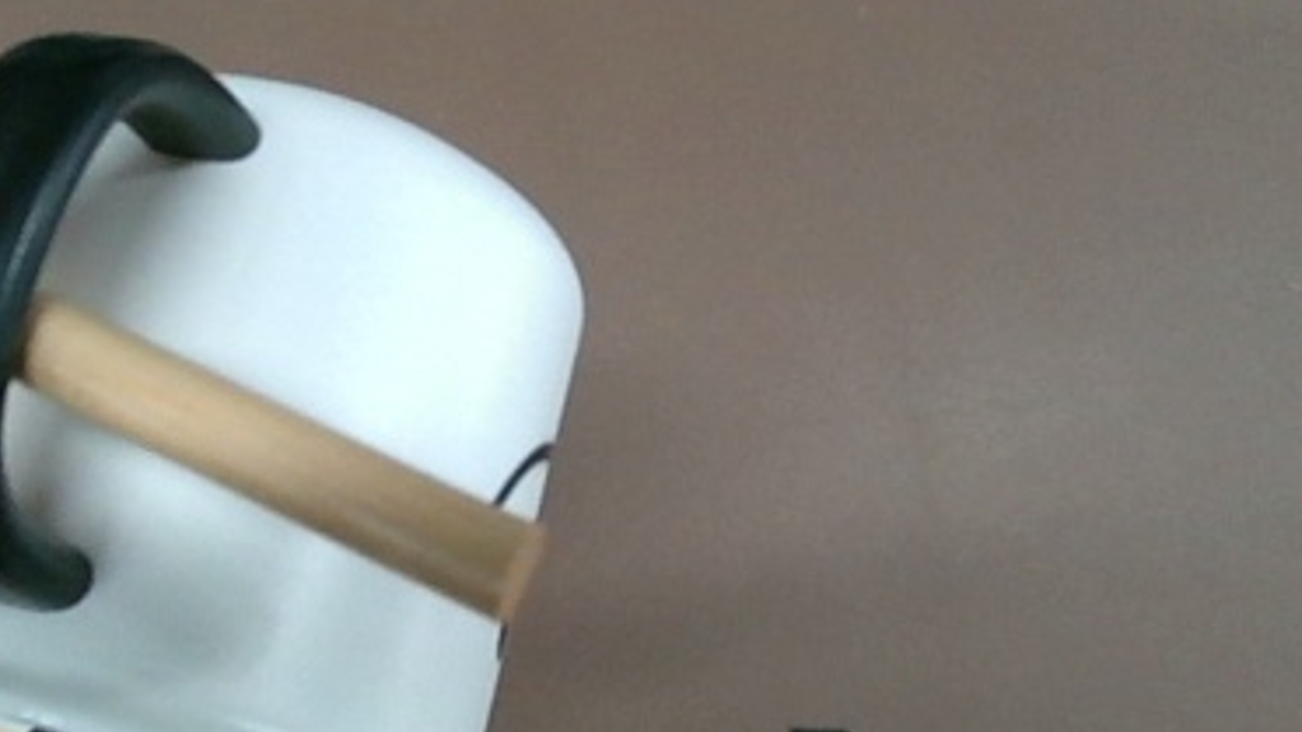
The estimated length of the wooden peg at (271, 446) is 0.05 m.
